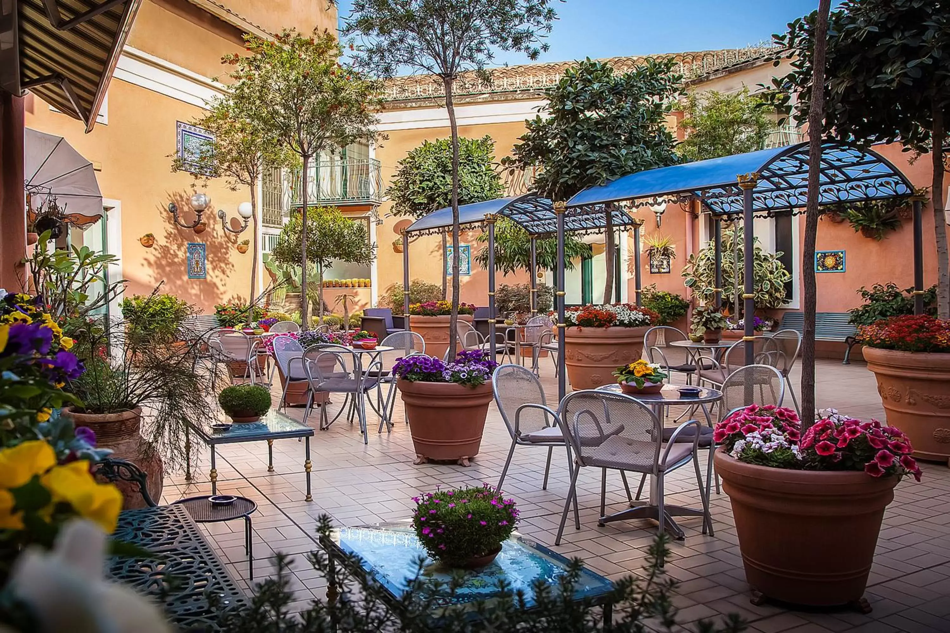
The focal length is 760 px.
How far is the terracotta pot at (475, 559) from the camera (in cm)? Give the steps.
Edges: (441, 562), (502, 547)
Actual span ~ 21.6 cm
Span in the image = sqrt((502 - 441)**2 + (562 - 547)**2) = 63 px
Depth = focal length * actual span / span in the image = 760 * 21.6 / 63 = 260.6 cm
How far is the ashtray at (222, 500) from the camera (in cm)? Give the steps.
Edges: (208, 500), (236, 500)
Actual span ~ 13.6 cm
Span in the image = 236 - 208 = 28 px
Depth = focal length * actual span / span in the image = 760 * 13.6 / 28 = 369.1 cm
